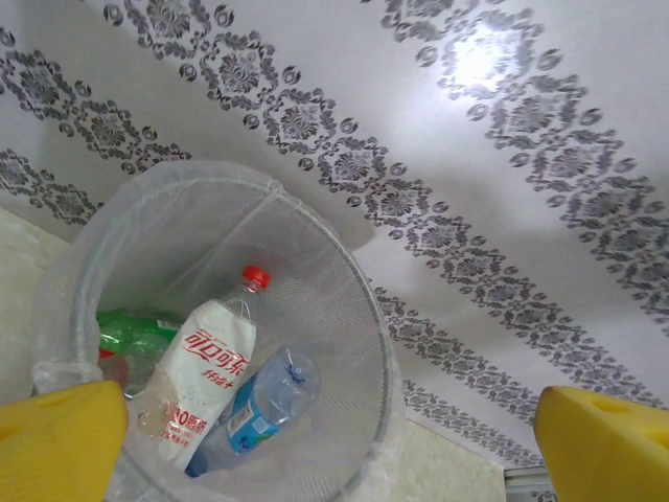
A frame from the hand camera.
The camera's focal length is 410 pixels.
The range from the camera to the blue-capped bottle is 37.7 centimetres.
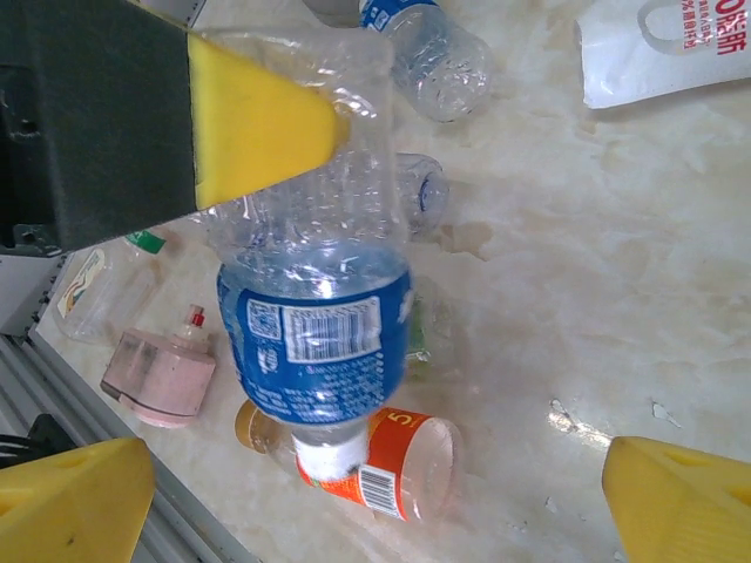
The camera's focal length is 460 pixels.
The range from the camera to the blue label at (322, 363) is 14.4 centimetres.
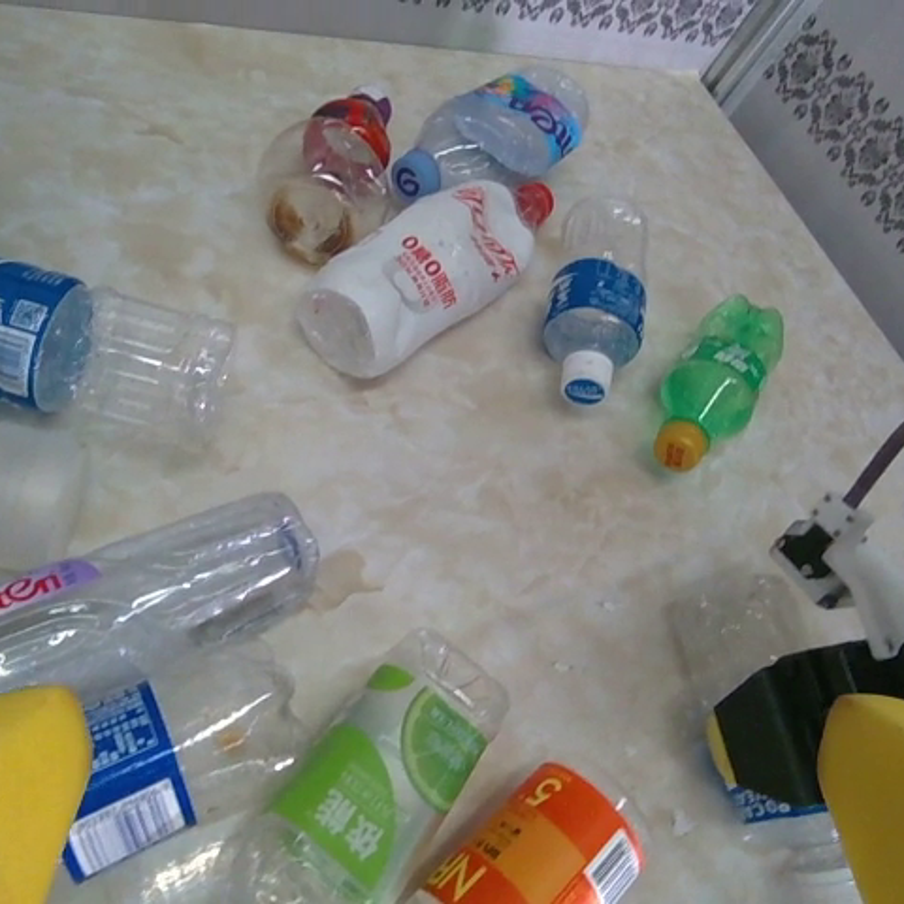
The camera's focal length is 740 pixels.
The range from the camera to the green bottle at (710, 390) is 47.3 centimetres.
